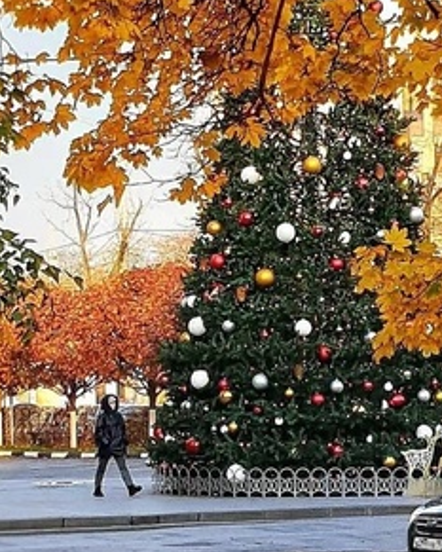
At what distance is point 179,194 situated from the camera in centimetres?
1234

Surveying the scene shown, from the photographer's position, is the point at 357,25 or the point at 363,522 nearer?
the point at 357,25

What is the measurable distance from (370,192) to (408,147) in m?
1.43

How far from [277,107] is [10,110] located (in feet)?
7.98

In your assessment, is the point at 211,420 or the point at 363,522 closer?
the point at 363,522

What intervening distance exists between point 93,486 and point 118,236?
36.0 metres

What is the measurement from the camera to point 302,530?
872 inches

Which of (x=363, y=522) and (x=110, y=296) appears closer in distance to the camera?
(x=363, y=522)

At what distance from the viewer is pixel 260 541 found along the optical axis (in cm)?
2038

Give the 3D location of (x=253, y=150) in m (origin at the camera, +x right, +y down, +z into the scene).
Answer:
(0.56, -2.16, 27.48)

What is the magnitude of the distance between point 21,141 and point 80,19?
3.05 feet

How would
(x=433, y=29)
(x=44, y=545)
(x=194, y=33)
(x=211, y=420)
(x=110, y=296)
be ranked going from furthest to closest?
(x=110, y=296) → (x=211, y=420) → (x=44, y=545) → (x=194, y=33) → (x=433, y=29)

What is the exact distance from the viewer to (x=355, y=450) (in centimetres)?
2807

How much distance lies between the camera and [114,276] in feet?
190

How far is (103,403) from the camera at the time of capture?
2750 cm

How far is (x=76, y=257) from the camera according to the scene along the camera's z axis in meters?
68.1

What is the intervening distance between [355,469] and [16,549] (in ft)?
33.2

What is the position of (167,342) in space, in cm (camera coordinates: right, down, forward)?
(-93, 116, 2808)

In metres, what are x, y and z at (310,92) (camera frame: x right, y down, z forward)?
(0.64, -1.33, 11.50)

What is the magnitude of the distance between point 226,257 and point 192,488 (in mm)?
4120

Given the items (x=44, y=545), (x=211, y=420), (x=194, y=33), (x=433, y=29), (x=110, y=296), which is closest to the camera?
(x=433, y=29)

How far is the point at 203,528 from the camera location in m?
22.7

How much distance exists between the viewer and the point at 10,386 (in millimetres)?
54980
